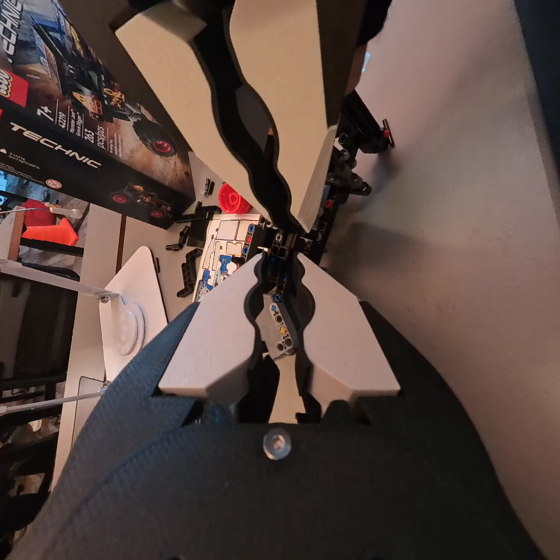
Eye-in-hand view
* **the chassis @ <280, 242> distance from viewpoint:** 5.6 in
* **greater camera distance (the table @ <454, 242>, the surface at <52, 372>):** the surface at <52, 372>
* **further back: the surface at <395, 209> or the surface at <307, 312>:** the surface at <395, 209>
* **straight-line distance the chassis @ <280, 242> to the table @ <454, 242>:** 4.4 in
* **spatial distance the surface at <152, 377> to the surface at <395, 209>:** 7.0 in
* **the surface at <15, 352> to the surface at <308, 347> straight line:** 56.8 in
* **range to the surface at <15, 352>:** 38.1 in
